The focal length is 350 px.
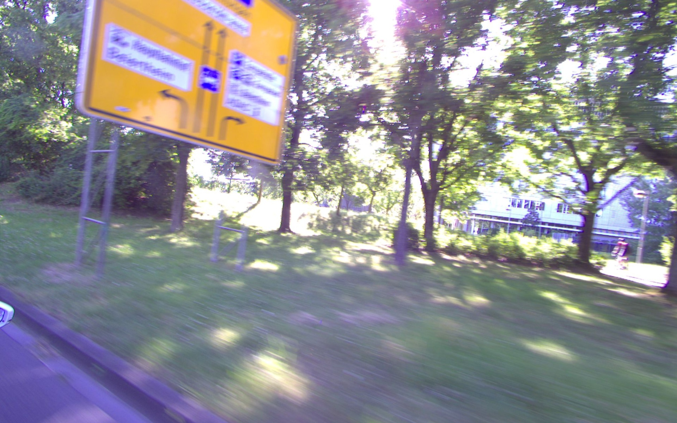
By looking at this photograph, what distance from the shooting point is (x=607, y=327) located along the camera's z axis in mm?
5673

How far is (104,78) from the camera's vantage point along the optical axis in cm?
465

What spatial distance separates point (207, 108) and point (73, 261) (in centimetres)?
326

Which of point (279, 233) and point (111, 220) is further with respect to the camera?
point (279, 233)

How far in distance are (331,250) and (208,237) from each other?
13.5ft

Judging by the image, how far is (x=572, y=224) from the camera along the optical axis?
217 feet

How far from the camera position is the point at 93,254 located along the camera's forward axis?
6377mm

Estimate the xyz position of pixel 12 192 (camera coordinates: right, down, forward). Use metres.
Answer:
(-11.65, -0.97, 12.36)

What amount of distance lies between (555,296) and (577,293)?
1354 millimetres

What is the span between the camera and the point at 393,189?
3479 cm

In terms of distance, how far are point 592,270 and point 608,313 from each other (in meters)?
10.1

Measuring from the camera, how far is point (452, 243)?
15944mm

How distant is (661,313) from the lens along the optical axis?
292 inches

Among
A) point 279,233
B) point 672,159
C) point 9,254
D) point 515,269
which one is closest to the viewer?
point 9,254

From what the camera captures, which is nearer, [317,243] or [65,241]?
[65,241]

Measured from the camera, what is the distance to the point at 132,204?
46.4 feet

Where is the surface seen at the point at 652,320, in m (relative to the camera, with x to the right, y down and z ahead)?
(5.92, 1.82, 6.59)

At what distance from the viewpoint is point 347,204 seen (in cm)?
7874

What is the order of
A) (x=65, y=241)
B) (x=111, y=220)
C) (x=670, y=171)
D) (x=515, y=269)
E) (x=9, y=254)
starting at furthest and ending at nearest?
(x=515, y=269)
(x=111, y=220)
(x=670, y=171)
(x=65, y=241)
(x=9, y=254)

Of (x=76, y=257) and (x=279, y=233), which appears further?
(x=279, y=233)

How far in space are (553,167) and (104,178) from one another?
70.2ft

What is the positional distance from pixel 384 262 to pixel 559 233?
6410 centimetres

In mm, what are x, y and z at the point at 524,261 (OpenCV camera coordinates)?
(8178, 1734, 15444)
